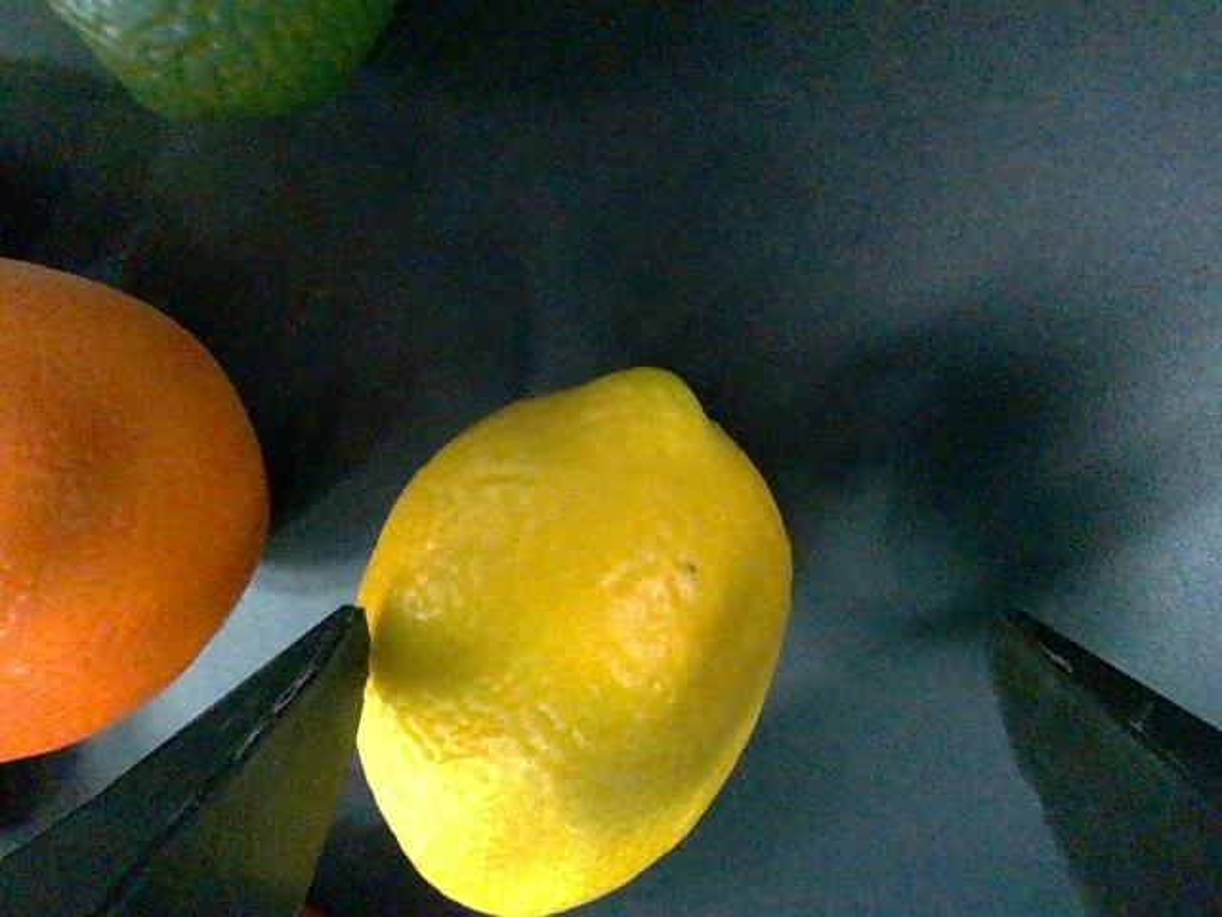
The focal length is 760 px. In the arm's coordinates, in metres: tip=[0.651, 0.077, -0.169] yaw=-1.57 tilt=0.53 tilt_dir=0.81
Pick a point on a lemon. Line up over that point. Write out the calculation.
Lemon: at (571, 640)
Where the gripper would land: (671, 638)
Offset right in the picture ≈ -0.009 m
Offset up in the picture ≈ 0.003 m
Picture right, in the arm's axes = (cos(yaw), sin(yaw)) = (cos(-1.57), sin(-1.57)) = (0.001, -1.000)
Picture up, in the arm's axes = (-sin(yaw), cos(yaw)) = (1.000, 0.001)
Move = offset right * picture right + offset up * picture up = -0.009 * (0.001, -1.000) + 0.003 * (1.000, 0.001) = (0.003, 0.009) m
New position = tip + move = (0.651, 0.077) + (0.003, 0.009) = (0.654, 0.086) m
Distance to move = sqrt(0.003^2 + 0.009^2) = 0.009 m
Lined up before moving (within 0.02 m)? 0.009 < 0.02, so yes
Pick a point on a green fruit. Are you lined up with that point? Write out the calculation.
Green fruit: at (212, 46)
Where the gripper would land: (671, 638)
Offset right in the picture ≈ -0.071 m
Offset up in the picture ≈ 0.080 m
Picture right, in the arm's axes = (cos(yaw), sin(yaw)) = (cos(-1.57), sin(-1.57)) = (0.001, -1.000)
Picture up, in the arm's axes = (-sin(yaw), cos(yaw)) = (1.000, 0.001)
Move = offset right * picture right + offset up * picture up = -0.071 * (0.001, -1.000) + 0.080 * (1.000, 0.001) = (0.080, 0.071) m
New position = tip + move = (0.651, 0.077) + (0.080, 0.071) = (0.731, 0.148) m
Distance to move = sqrt(0.080^2 + 0.071^2) = 0.107 m
Lined up (within 0.02 m)? 0.107 >= 0.02, so no
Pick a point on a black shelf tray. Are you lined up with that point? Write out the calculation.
Black shelf tray: at (915, 289)
Where the gripper would land: (671, 638)
Offset right in the picture ≈ 0.025 m
Offset up in the picture ≈ 0.048 m
Picture right, in the arm's axes = (cos(yaw), sin(yaw)) = (cos(-1.57), sin(-1.57)) = (0.001, -1.000)
Picture up, in the arm's axes = (-sin(yaw), cos(yaw)) = (1.000, 0.001)
Move = offset right * picture right + offset up * picture up = 0.025 * (0.001, -1.000) + 0.048 * (1.000, 0.001) = (0.048, -0.025) m
New position = tip + move = (0.651, 0.077) + (0.048, -0.025) = (0.699, 0.052) m
Distance to move = sqrt(0.048^2 + (-0.025)^2) = 0.054 m
Lined up (within 0.02 m)? 0.054 >= 0.02, so no
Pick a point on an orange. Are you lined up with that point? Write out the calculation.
Orange: at (98, 518)
Where the gripper would land: (671, 638)
Offset right in the picture ≈ -0.091 m
Offset up in the picture ≈ 0.010 m
Picture right, in the arm's axes = (cos(yaw), sin(yaw)) = (cos(-1.57), sin(-1.57)) = (0.001, -1.000)
Picture up, in the arm's axes = (-sin(yaw), cos(yaw)) = (1.000, 0.001)
Move = offset right * picture right + offset up * picture up = -0.091 * (0.001, -1.000) + 0.010 * (1.000, 0.001) = (0.010, 0.091) m
New position = tip + move = (0.651, 0.077) + (0.010, 0.091) = (0.661, 0.168) m
Distance to move = sqrt(0.010^2 + 0.091^2) = 0.092 m
Lined up (within 0.02 m)? 0.092 >= 0.02, so no
